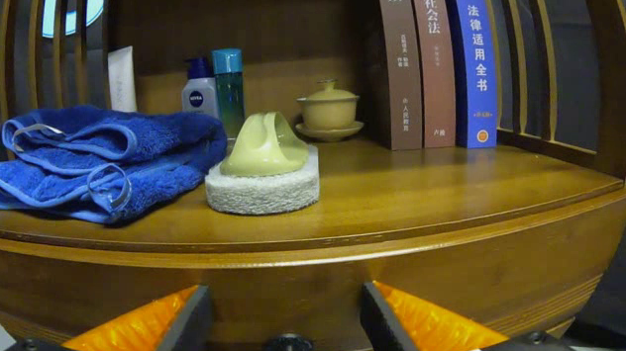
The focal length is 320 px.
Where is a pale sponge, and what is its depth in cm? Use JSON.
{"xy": [240, 194], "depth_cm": 18.0}
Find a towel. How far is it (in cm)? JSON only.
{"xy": [81, 151], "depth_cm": 20.0}
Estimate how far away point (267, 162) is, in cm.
18.9
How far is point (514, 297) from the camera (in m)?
0.13
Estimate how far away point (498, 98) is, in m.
0.30
